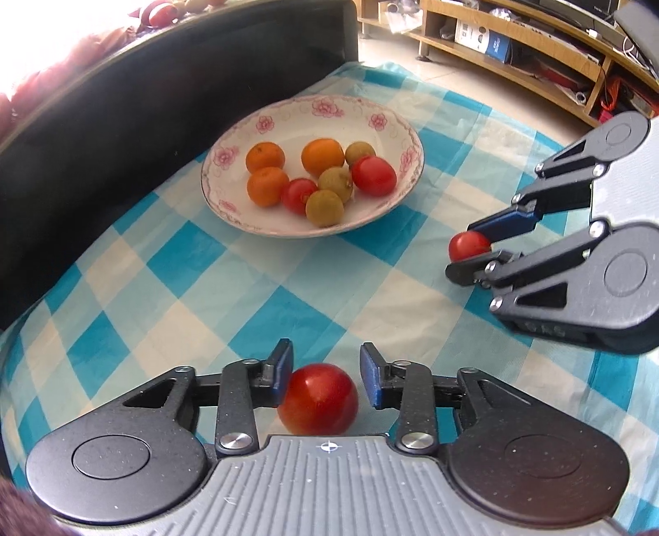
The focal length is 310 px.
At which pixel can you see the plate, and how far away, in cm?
(263, 120), 26.6 cm

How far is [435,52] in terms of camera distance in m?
1.03

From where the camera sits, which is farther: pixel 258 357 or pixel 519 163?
pixel 519 163

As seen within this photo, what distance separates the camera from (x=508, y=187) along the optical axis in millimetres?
232

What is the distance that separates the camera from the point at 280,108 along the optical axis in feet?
0.88

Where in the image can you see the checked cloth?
(231, 288)

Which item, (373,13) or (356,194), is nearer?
(356,194)

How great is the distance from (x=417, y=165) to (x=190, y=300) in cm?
18.9

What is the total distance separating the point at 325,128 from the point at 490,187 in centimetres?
16.2

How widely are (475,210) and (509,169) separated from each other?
0.239 feet

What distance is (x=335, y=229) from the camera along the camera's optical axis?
0.18 meters

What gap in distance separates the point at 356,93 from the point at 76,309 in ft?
1.23

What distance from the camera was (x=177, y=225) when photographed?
24.2 centimetres

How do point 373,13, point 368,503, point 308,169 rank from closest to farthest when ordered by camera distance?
1. point 368,503
2. point 308,169
3. point 373,13

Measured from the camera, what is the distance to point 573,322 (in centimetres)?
7.4

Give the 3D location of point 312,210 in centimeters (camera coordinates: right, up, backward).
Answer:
(-1.1, 4.4, -19.5)

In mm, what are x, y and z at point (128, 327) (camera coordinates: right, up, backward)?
(-151, -37, -195)

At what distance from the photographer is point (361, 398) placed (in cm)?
16.5

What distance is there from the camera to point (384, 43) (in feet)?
3.72

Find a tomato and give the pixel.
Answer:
[318, 399]
